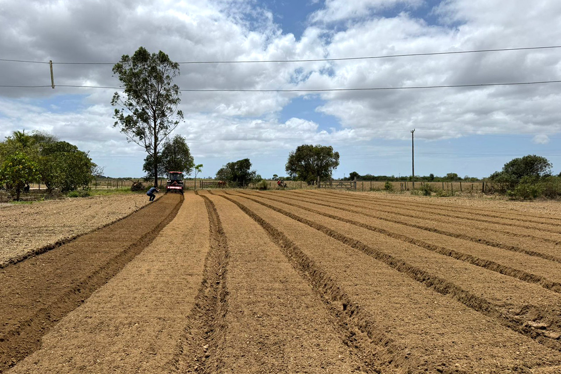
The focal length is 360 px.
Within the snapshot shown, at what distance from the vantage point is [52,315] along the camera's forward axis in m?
5.11

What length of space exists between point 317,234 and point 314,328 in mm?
7146

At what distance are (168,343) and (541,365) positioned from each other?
4084 millimetres

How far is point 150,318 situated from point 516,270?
6954mm

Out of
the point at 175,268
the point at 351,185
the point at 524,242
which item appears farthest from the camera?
the point at 351,185

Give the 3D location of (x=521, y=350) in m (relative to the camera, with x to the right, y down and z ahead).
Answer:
(2.75, 1.87, 4.13)

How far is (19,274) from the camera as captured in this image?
6867 millimetres

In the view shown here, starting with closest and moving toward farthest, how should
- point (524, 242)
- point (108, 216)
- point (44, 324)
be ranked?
point (44, 324)
point (524, 242)
point (108, 216)

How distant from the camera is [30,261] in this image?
25.8 feet

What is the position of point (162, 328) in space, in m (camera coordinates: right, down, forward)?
(-1.50, 1.80, 4.61)

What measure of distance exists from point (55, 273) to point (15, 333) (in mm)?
2627

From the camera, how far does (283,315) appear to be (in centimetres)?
509

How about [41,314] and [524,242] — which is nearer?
[41,314]

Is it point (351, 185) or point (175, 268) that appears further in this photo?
point (351, 185)

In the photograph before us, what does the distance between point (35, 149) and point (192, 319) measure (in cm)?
4314

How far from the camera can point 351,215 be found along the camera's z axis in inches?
687

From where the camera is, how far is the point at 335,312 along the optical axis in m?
5.44

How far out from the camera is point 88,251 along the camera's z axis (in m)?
9.02

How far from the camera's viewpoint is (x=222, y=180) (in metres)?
61.2

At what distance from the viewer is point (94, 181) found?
77.3 m

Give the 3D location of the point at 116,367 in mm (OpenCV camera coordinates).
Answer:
(-1655, 1821, 3650)

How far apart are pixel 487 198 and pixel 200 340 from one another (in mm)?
31516

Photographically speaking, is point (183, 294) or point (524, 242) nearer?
point (183, 294)
